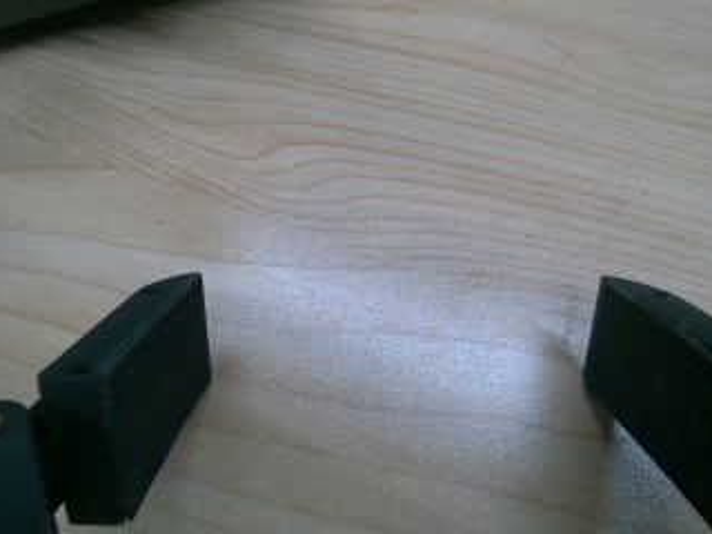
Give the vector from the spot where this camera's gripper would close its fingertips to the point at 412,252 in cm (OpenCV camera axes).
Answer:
(0.7, -1.1, 2.5)

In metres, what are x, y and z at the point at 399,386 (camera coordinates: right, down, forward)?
(0.011, 0.029, 0.118)

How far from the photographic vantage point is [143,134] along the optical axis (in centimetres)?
16.0

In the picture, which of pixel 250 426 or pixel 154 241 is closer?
pixel 250 426

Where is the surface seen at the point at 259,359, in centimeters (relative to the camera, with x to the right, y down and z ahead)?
(-2.4, 2.3, 12.2)

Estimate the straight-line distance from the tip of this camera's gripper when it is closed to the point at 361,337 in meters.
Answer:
0.02

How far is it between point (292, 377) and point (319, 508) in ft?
0.10

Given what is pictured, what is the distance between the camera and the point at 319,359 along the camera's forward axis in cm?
12.2

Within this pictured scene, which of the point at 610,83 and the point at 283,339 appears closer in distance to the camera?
the point at 283,339

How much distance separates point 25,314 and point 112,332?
0.08m

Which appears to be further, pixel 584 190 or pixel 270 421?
pixel 584 190

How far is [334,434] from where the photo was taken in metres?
0.11

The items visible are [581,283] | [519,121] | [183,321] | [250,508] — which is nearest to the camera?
[183,321]

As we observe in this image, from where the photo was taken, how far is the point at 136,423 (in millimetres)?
69

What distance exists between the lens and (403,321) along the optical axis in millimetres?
127

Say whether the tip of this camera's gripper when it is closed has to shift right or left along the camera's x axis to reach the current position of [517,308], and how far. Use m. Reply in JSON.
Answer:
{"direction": "right", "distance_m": 0.034}

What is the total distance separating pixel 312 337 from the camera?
125 millimetres

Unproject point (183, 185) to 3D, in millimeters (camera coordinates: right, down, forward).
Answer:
(-53, -25, 149)

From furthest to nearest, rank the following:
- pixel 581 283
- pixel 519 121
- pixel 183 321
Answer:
pixel 519 121 → pixel 581 283 → pixel 183 321

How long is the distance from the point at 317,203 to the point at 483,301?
0.185 ft

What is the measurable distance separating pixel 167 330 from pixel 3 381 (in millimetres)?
72

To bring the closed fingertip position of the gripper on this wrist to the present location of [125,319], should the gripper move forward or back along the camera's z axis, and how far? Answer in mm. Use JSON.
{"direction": "back", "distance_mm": 38}

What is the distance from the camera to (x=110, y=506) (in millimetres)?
65

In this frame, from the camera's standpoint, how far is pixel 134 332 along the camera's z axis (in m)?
0.07

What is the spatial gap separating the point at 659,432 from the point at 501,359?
0.156 ft

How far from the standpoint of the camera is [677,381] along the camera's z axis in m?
0.07

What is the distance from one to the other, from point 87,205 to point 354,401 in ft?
0.33
